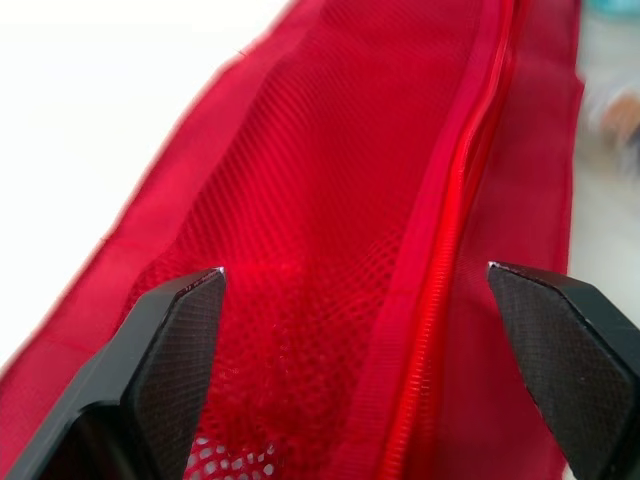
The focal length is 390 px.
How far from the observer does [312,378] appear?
10.6 cm

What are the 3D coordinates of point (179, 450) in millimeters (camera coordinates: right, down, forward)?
(-25, 37, 69)

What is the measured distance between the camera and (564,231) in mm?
138

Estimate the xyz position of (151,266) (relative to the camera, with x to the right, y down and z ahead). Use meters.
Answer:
(-0.060, 0.009, 0.138)

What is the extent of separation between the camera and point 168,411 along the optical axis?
6.6 centimetres

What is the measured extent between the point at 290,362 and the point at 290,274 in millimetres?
29

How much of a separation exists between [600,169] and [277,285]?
5.39 inches

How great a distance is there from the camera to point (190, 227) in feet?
0.466

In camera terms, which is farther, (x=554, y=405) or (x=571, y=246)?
(x=571, y=246)

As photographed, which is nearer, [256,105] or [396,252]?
[396,252]

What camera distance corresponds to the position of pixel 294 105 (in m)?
0.166

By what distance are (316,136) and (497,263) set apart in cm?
8.9

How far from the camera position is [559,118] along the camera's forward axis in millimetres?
163

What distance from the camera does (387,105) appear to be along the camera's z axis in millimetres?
165

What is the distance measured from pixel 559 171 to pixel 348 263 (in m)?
0.091

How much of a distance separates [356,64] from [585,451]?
16.4 cm

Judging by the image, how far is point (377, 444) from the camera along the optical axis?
0.089m

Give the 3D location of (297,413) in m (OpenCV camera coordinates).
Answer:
(-0.007, 0.045, 0.102)

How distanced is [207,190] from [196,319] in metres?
0.079

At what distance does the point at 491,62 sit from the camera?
16.2 cm

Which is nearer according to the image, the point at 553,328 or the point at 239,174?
the point at 553,328

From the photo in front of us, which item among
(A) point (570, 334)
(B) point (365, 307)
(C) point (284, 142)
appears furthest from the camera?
(C) point (284, 142)

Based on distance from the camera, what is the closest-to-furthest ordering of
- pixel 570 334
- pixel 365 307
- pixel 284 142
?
pixel 570 334
pixel 365 307
pixel 284 142
